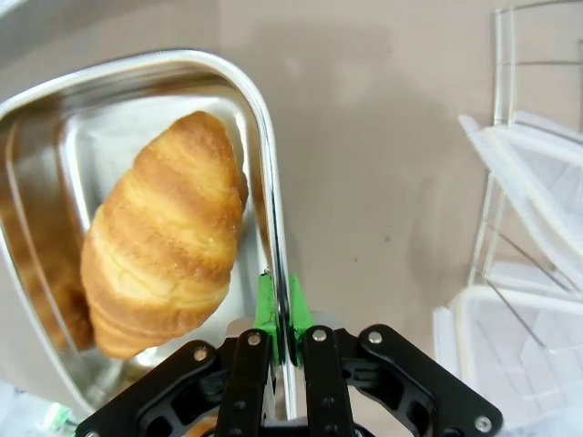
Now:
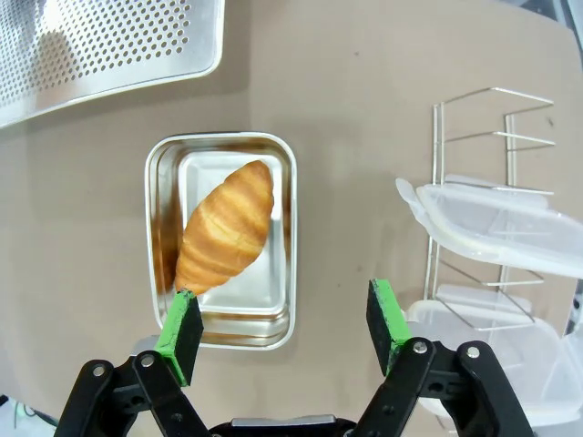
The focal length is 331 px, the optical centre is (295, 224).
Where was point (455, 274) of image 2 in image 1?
[511, 248]
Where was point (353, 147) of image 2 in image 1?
[382, 58]
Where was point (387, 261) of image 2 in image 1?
[425, 229]
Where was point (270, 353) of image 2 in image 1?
hidden
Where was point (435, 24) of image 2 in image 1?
out of view
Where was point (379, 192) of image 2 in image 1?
[419, 129]
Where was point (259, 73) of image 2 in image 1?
out of view
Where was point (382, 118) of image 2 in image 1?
[424, 19]
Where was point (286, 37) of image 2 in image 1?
out of view
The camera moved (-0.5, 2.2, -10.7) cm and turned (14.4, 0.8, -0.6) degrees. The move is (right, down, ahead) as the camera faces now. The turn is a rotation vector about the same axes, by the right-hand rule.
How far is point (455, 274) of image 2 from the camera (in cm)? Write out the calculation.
In image 1: (511, 248)
Lens distortion: too large to triangulate
Depth by eye ≈ 31.3 cm
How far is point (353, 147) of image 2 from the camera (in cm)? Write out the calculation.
In image 1: (382, 58)
Lens distortion: too large to triangulate
Depth by eye ≈ 30.8 cm
